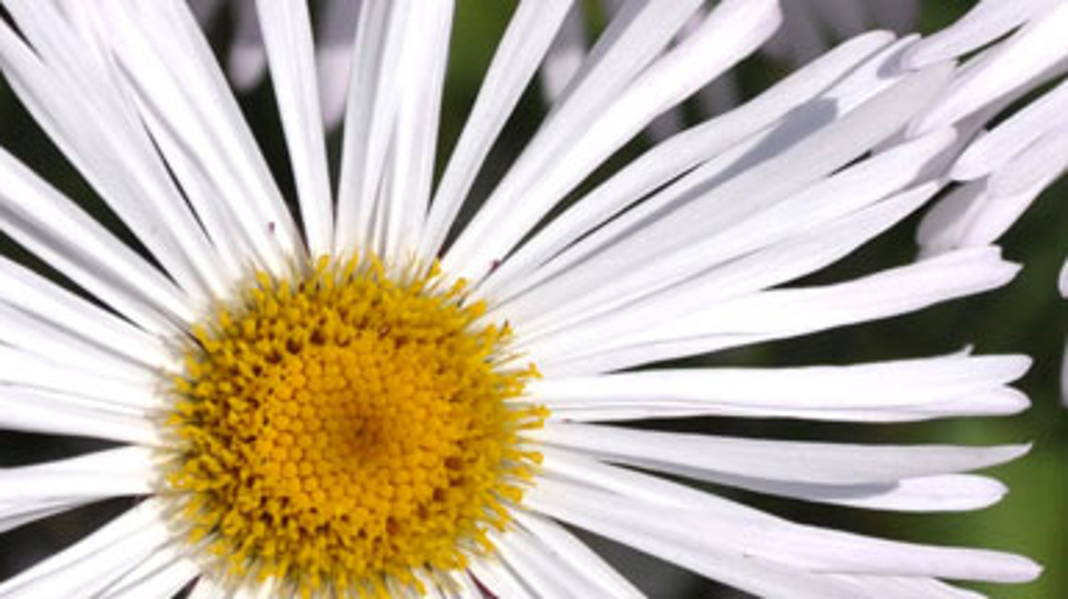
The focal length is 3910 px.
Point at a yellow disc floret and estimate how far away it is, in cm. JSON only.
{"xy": [350, 431], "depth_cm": 12.3}
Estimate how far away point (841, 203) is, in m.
0.115
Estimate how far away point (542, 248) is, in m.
0.122
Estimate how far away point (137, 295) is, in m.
0.122
